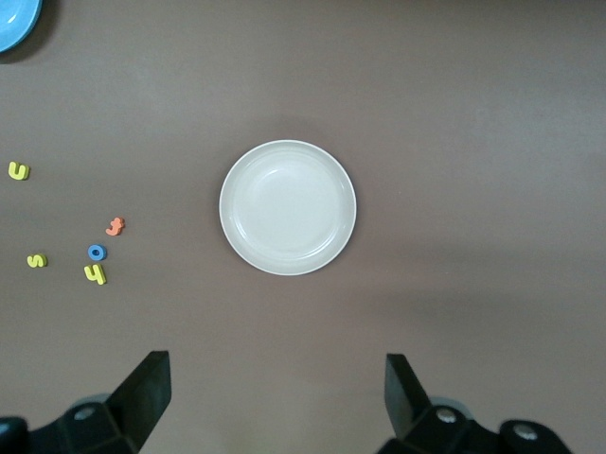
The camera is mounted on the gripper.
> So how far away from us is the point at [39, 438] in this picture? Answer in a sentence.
The camera is separated from the point at [39, 438] by 0.102 m.
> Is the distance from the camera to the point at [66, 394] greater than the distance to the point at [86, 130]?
yes
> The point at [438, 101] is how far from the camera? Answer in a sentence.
The point at [438, 101] has a depth from the camera of 0.527 m.
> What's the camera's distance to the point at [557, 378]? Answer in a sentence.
Along the camera's viewing axis, the point at [557, 378] is 0.601 m out.
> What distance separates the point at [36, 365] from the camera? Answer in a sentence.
Looking through the camera, the point at [36, 365] is about 0.621 m away.
